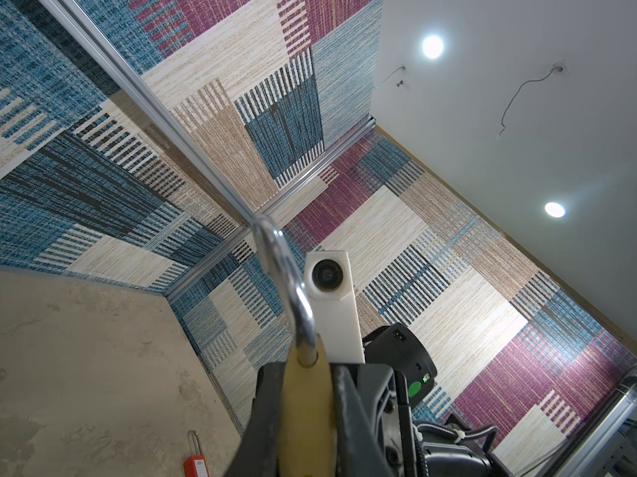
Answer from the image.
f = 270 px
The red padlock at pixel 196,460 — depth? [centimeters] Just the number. 52.5
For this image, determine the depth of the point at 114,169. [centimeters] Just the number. 51.4
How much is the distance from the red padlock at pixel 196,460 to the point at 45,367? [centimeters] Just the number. 30.6
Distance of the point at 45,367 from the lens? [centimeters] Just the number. 41.7
